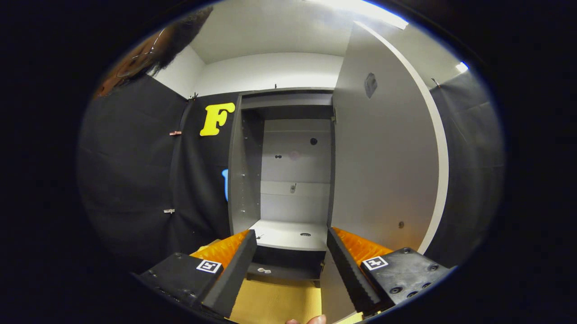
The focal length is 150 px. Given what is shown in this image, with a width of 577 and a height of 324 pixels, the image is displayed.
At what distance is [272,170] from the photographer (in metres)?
0.688

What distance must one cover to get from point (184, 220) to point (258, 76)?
135.1 cm

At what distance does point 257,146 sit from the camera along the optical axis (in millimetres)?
625

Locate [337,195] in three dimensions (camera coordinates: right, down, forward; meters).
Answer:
(0.122, 0.087, 0.347)

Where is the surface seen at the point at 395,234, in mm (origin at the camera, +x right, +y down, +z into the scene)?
(91, 68, 85)

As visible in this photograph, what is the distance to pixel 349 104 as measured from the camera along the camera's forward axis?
23.8 centimetres

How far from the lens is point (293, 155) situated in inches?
27.02

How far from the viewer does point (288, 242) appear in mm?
422

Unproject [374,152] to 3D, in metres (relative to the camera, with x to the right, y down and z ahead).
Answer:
(0.101, -0.017, 0.151)

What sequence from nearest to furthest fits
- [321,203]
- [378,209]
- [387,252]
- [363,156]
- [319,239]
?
[387,252] → [378,209] → [363,156] → [319,239] → [321,203]

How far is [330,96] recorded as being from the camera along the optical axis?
392mm

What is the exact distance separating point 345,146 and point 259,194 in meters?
0.504

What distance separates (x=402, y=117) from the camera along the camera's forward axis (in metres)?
0.086

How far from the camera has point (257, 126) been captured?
611mm

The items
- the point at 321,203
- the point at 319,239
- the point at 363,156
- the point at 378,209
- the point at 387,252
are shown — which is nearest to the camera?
the point at 387,252

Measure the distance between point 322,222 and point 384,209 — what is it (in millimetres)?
596

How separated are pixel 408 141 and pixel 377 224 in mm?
102

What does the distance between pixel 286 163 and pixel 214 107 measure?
70.7cm

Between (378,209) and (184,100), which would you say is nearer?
(378,209)

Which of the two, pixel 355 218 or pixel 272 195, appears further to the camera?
pixel 272 195

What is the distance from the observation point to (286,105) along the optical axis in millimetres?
415

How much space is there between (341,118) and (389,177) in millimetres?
248
